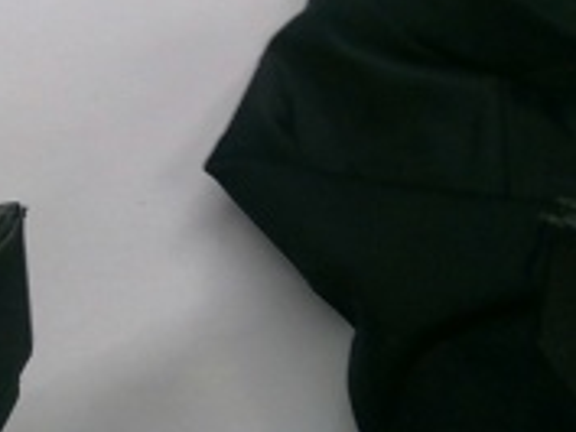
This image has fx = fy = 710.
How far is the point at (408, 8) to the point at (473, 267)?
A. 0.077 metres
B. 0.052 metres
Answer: A
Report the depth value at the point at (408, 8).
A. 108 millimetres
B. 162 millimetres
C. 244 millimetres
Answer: B
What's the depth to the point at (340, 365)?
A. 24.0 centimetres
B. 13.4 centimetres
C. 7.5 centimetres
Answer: B
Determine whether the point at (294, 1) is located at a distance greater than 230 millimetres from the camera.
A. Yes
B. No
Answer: B
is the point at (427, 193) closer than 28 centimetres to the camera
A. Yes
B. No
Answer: A
